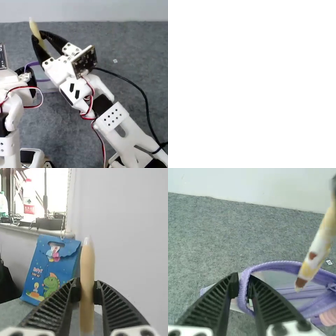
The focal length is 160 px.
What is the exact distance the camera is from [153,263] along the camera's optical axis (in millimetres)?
416

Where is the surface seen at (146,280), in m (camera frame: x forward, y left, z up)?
(0.432, -0.177, -0.080)

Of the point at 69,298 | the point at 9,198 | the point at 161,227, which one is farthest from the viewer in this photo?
the point at 9,198

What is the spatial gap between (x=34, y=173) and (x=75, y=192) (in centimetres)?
57.6

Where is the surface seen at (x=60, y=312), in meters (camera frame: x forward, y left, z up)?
(0.094, 0.014, -0.035)

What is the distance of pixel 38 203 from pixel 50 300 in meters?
0.948

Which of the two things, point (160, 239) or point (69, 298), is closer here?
point (69, 298)

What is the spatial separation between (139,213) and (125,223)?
0.052 m

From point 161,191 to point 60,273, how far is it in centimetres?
41.1

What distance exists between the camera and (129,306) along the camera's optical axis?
0.094m

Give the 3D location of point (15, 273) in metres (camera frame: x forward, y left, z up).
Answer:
(0.953, 0.392, -0.124)

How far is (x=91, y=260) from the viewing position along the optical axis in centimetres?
12.5

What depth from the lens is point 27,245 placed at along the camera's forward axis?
84.2cm

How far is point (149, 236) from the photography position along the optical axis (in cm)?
41.9

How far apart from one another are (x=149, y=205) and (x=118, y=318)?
1.307 feet

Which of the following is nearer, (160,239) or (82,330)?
(82,330)

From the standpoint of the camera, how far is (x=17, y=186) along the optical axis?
4.237 feet

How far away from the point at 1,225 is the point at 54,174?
0.430 metres

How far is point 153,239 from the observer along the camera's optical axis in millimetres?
413

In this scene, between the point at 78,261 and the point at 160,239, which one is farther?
the point at 78,261

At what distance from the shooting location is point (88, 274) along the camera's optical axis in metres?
0.126

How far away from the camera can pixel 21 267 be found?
90.0cm

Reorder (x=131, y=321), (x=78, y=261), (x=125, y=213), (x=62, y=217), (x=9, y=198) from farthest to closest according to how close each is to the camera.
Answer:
(x=9, y=198) > (x=62, y=217) > (x=78, y=261) > (x=125, y=213) > (x=131, y=321)
